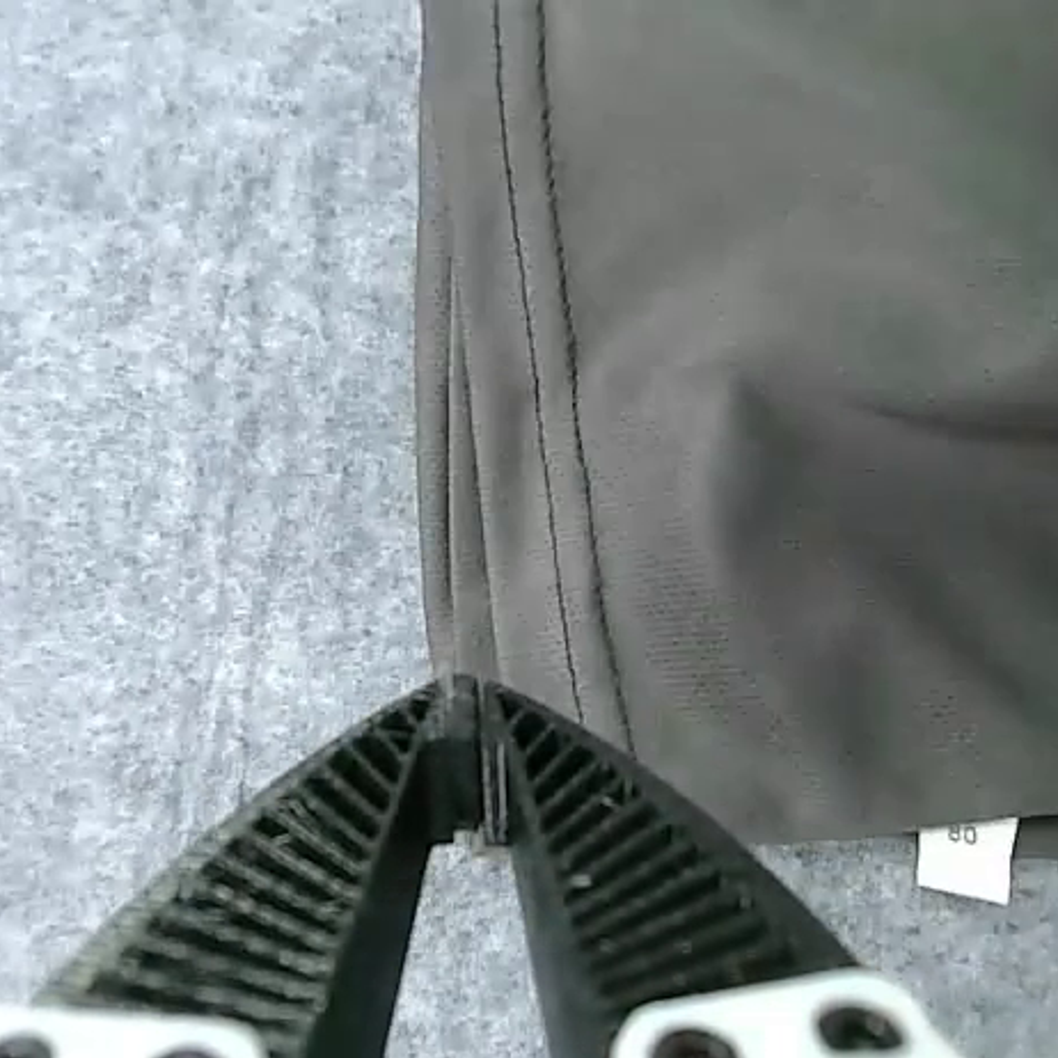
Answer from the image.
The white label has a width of 15mm.
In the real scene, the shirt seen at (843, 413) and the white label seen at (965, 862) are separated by 77mm, point to point.
